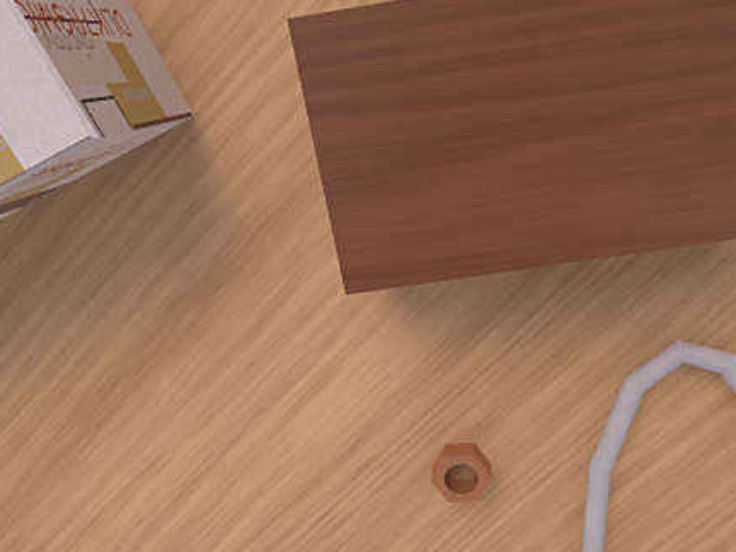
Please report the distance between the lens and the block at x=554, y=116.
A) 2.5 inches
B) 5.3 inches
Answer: B) 5.3 inches
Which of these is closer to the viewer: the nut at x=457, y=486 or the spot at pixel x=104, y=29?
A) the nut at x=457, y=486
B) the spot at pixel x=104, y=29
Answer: B) the spot at pixel x=104, y=29
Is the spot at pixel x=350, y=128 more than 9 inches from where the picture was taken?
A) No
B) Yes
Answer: A) No
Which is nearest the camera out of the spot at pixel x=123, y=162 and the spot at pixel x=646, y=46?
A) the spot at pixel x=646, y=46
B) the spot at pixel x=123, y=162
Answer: A) the spot at pixel x=646, y=46
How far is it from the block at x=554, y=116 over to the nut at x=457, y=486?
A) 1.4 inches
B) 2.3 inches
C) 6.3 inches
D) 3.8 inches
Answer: D) 3.8 inches
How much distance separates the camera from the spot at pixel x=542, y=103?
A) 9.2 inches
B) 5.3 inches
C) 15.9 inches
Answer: B) 5.3 inches
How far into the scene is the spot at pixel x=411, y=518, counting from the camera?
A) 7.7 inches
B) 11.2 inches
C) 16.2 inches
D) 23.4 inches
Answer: A) 7.7 inches
